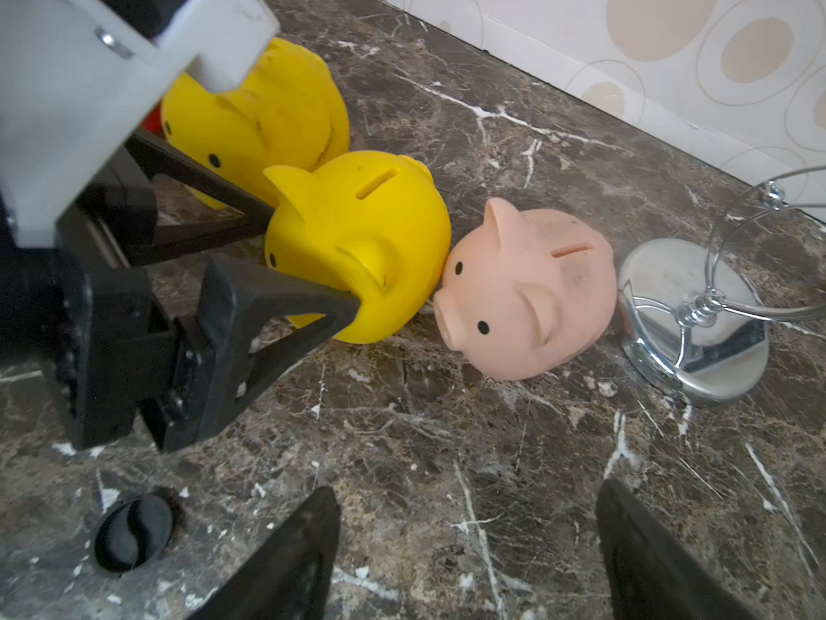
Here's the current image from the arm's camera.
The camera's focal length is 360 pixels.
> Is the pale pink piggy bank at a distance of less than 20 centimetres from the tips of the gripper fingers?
yes
